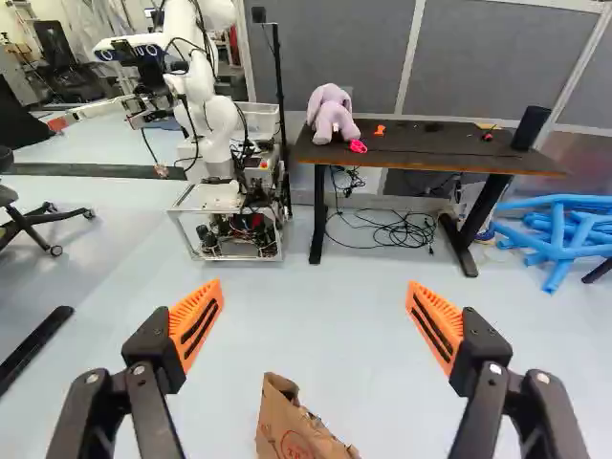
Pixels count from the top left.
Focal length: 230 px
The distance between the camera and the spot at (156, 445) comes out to 0.08 m.
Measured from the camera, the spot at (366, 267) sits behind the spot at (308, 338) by 0.29 m.
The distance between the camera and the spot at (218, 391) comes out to 0.83 m.
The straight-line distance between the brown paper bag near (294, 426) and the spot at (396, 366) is 0.51 m.
